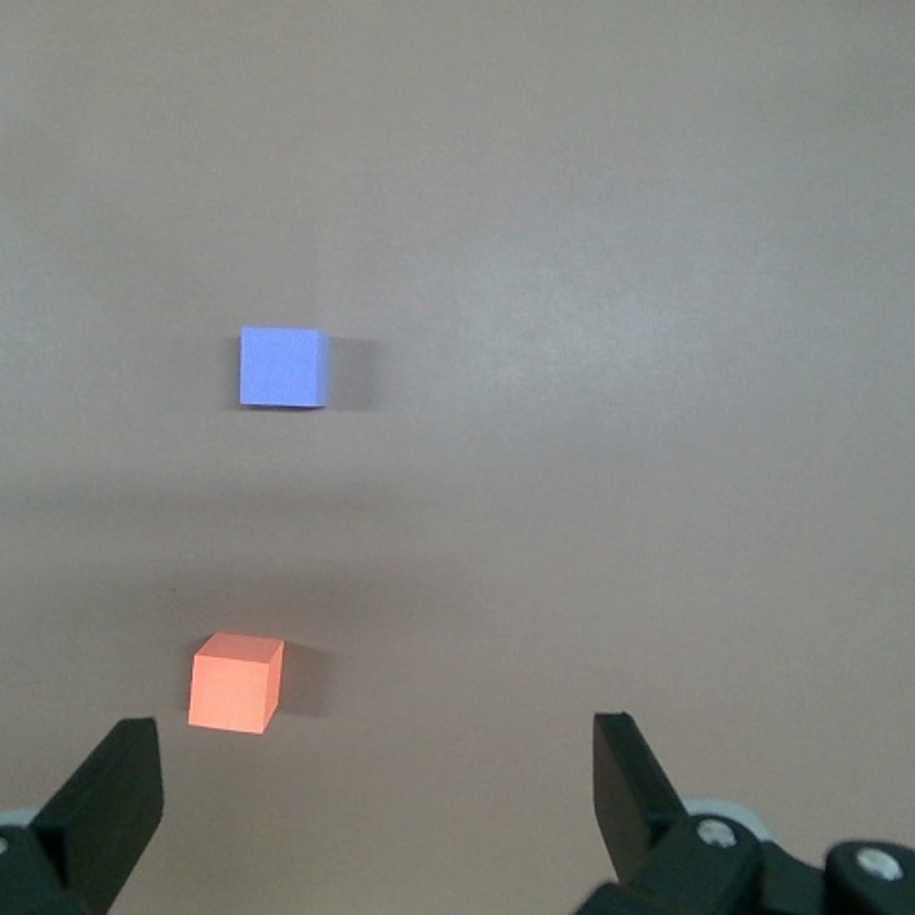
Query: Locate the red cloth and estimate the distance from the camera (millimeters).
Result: I don't see the red cloth anywhere in the frame.
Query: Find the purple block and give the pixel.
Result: (283, 365)
